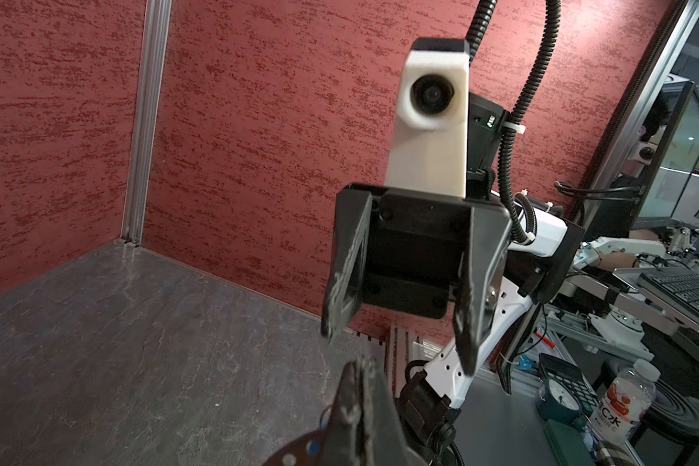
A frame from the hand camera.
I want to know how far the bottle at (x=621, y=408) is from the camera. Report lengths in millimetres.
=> Looks like 671 mm.
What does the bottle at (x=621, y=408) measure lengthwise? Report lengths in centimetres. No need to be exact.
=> 18 cm, roughly.
